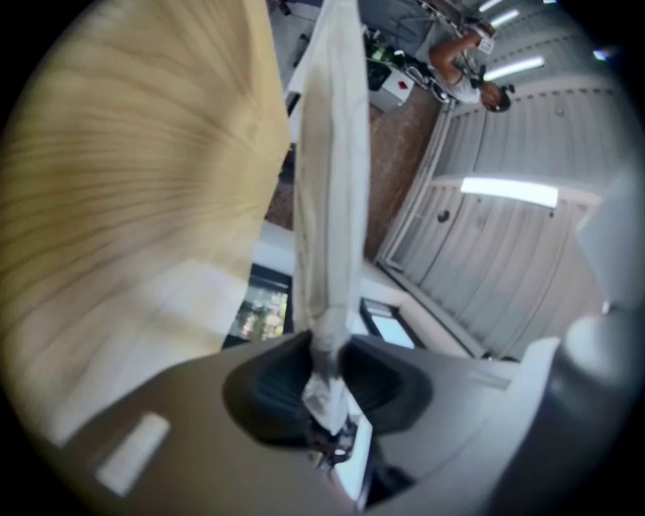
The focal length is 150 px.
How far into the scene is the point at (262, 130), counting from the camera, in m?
Maybe 0.184 meters.
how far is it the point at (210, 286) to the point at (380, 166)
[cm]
303.3 centimeters
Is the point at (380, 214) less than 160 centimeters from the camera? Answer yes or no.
No.
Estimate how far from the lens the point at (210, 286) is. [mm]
Close to 213 millimeters.
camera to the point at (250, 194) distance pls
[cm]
Looks like 26.3 centimeters.
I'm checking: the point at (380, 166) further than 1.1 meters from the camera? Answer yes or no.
Yes.
